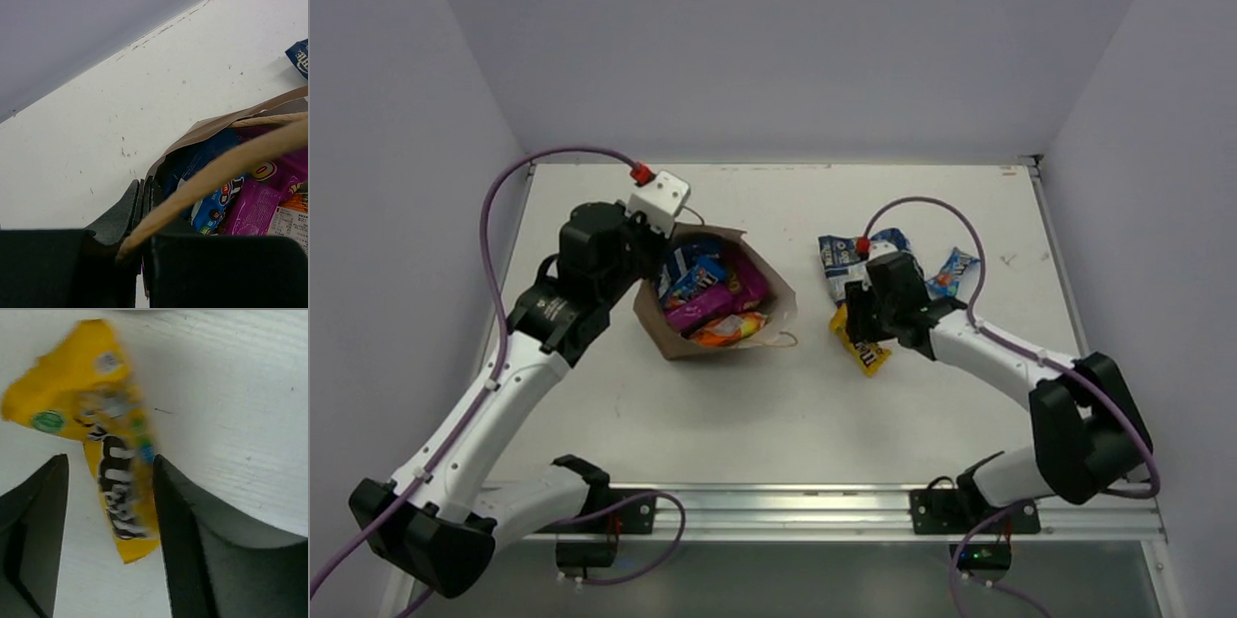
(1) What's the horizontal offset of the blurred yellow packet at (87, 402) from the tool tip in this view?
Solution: left 0.3 inches
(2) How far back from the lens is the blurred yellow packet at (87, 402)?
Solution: 5.4 inches
